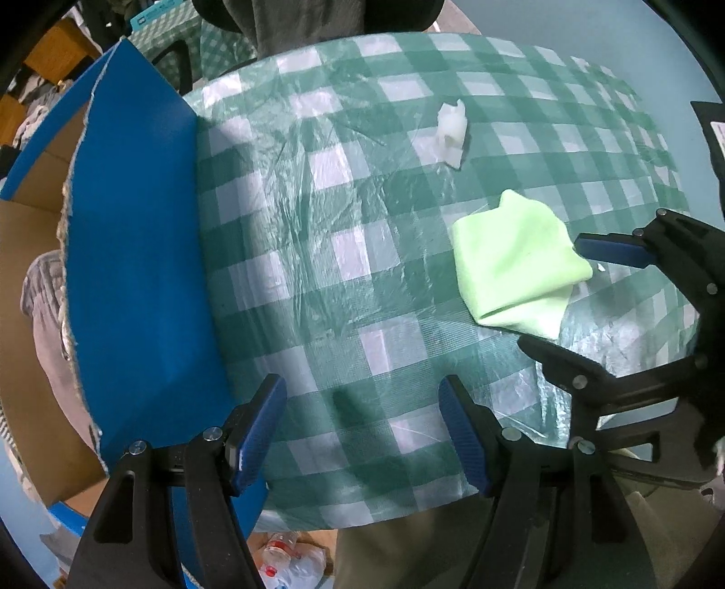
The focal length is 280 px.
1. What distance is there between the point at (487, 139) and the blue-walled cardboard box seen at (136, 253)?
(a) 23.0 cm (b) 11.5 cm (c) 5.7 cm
a
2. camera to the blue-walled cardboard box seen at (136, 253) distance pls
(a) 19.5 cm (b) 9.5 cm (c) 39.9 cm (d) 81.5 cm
b
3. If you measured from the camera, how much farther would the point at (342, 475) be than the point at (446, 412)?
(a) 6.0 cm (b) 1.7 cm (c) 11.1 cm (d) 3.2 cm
a
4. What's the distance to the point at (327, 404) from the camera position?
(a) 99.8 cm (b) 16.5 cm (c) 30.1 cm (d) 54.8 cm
b
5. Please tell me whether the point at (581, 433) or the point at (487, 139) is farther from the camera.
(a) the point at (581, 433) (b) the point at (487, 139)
b
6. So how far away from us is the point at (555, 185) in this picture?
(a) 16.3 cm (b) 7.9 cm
a
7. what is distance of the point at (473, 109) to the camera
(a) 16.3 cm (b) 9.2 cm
a
